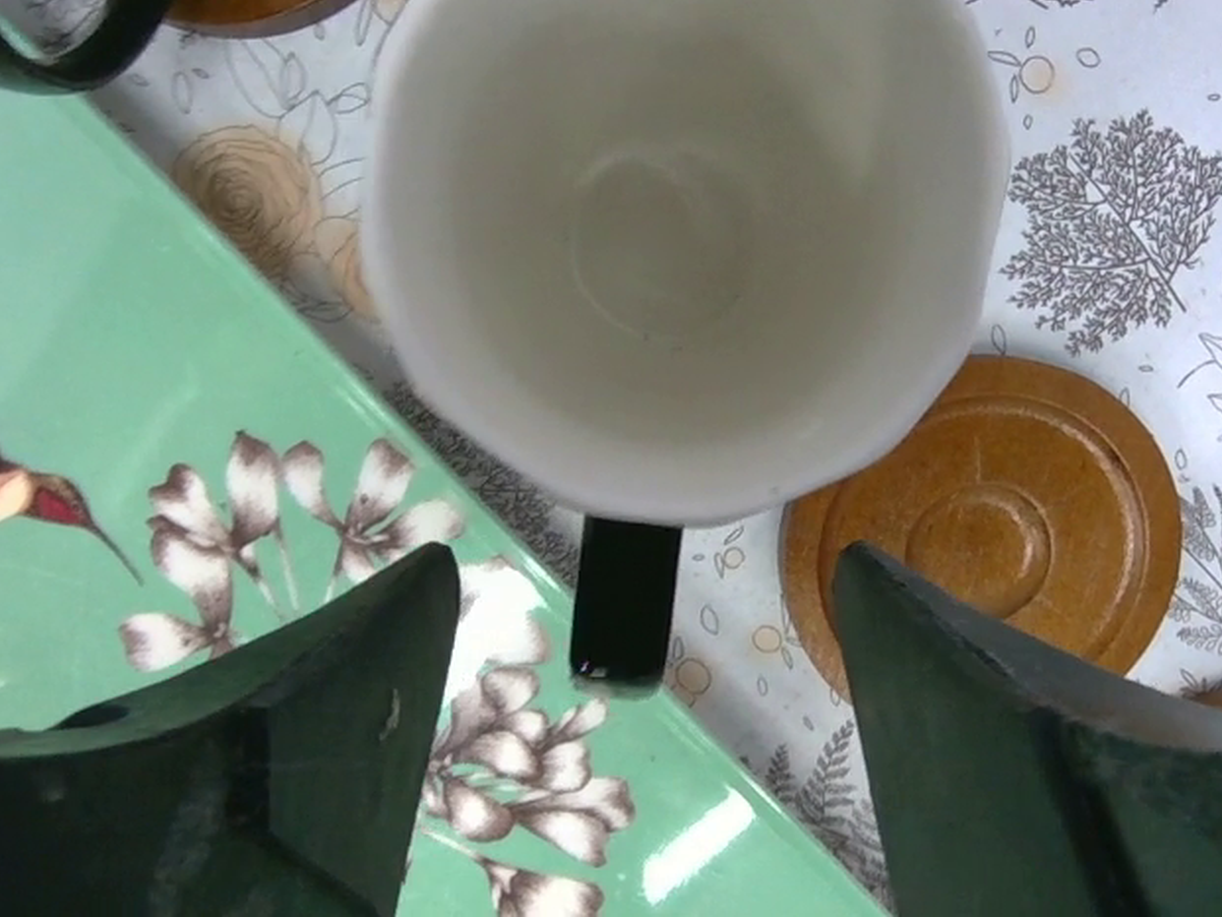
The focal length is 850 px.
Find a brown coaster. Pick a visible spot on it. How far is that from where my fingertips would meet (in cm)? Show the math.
Where the fingertips would meet: at (644, 559), depth ~ 14.9 cm
Brown coaster: at (1020, 502), depth ~ 23.3 cm
Ahead = object depth - fingertip depth = 23.3 - 14.9 = 8.4 cm
Right of the fingertips ~ 10.3 cm
Down from the fingertips ~ -0.5 cm
Distance = sqrt(ahead**2 + right**2 + down**2) = sqrt(8.4**2 + 10.3**2 + (-0.5)**2) = 13.3 cm
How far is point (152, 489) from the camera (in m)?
0.231
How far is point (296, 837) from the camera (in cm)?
8.0
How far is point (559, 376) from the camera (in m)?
0.122
